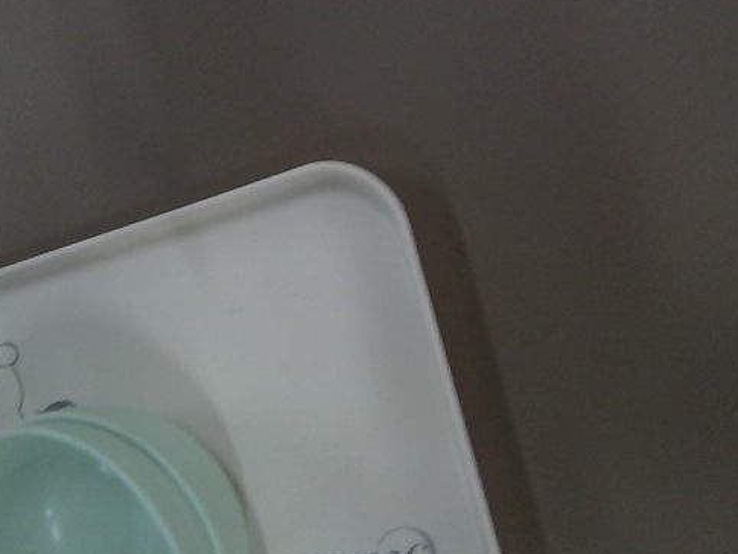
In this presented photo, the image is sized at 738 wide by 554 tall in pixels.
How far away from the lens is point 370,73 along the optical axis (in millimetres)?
278

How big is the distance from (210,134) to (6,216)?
0.123m

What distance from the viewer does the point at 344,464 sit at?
0.309 m

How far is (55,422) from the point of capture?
11.08 inches

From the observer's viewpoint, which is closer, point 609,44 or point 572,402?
point 609,44

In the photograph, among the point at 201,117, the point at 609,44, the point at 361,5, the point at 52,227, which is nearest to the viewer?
the point at 609,44

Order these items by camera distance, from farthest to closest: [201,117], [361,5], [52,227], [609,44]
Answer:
[52,227] > [201,117] > [361,5] > [609,44]

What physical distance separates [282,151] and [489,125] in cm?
8.6

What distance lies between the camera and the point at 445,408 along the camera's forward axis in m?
0.292

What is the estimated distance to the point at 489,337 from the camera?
0.283 meters

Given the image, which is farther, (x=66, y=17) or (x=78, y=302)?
(x=78, y=302)

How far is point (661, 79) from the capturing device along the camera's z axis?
250 mm

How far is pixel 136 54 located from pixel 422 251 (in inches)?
6.11

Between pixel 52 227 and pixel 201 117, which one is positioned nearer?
pixel 201 117

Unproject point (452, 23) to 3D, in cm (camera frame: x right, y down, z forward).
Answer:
(3.2, -9.7, 26.6)

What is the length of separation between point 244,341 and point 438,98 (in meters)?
0.135

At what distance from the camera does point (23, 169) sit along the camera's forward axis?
1.095 feet

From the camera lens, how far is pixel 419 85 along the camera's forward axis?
27.3cm

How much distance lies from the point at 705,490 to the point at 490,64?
17.7 centimetres

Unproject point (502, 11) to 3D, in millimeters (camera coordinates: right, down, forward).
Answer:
(50, -99, 260)

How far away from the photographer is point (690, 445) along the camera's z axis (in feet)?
0.884

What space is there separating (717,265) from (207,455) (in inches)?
8.62

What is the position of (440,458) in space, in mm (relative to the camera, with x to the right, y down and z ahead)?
(29, 75, 296)
